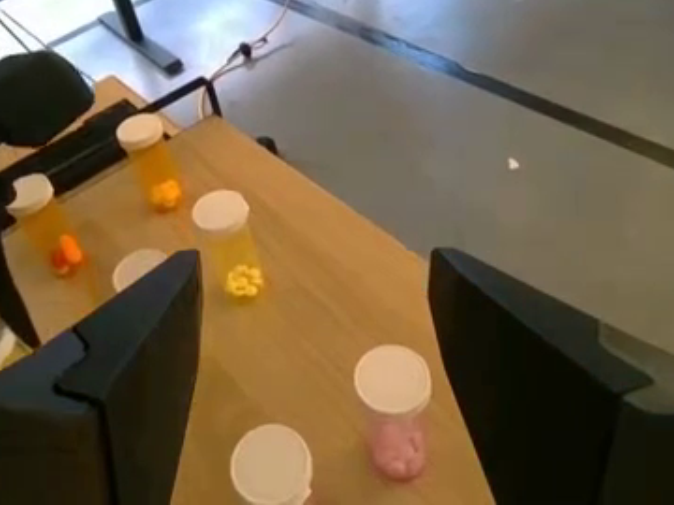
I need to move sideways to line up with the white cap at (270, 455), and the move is 1.0 cm to the left.
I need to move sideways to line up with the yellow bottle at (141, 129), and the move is 8.5 cm to the left.
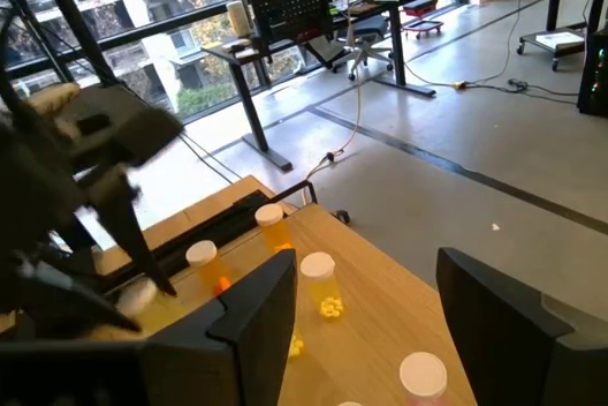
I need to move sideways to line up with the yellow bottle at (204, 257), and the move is 13.0 cm to the left.
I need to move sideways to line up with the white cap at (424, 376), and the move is 3.8 cm to the right.
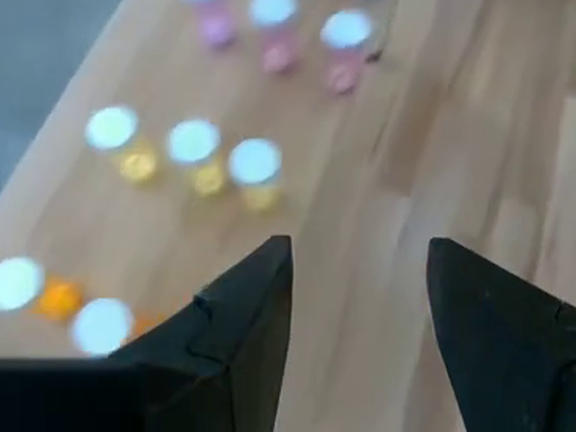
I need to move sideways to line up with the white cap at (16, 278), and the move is 16.2 cm to the left.
